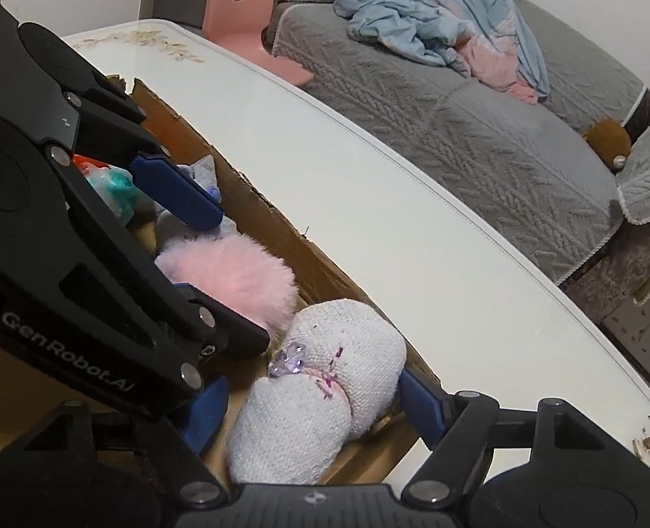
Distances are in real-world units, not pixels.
### Length of the straight line joining the spot at <79, 92> and the spot at <328, 143>? Reply in plain English.
My estimate is 0.250 meters.

### Length of the straight line joining the spot at <486, 150> and the spot at <634, 214>? Reply in plain English.
My estimate is 0.404 meters.

### Length of the straight line joining the spot at <154, 42> and the spot at <490, 29>? Reply in plain English.
My estimate is 1.085 meters.

### Which has the larger distance to the camera, the spot at <571, 68> or the spot at <154, 42>? Reply in plain English.
The spot at <571, 68> is the more distant one.

### Does the spot at <328, 143> appear deeper in the image than the spot at <79, 92>?
Yes.

### What's the range from the camera to the spot at <634, 214>? Reply in plain English.
0.697 meters or so.

### What's the distance to the spot at <486, 150> from the camera position? Reply in plain English.
The camera is 0.888 meters from the spot at <486, 150>.

